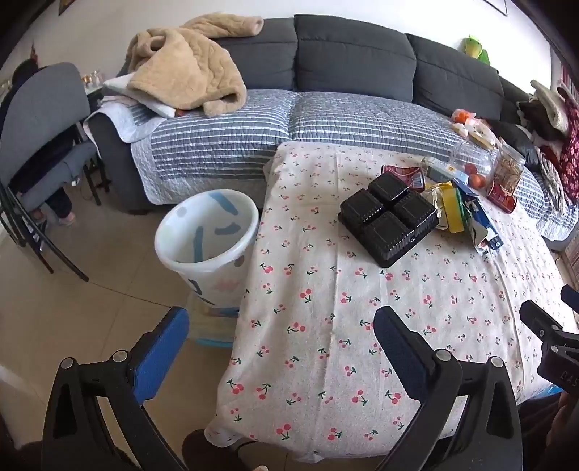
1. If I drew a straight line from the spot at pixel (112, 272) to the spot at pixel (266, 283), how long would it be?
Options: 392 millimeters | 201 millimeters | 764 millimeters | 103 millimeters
764 millimeters
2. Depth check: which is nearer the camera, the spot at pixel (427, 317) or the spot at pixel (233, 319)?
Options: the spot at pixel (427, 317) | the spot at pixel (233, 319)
the spot at pixel (427, 317)
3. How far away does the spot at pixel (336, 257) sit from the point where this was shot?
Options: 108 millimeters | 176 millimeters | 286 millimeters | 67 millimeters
286 millimeters
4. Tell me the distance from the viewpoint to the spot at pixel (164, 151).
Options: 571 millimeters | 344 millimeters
571 millimeters
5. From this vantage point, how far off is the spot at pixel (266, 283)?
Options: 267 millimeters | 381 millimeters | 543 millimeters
267 millimeters
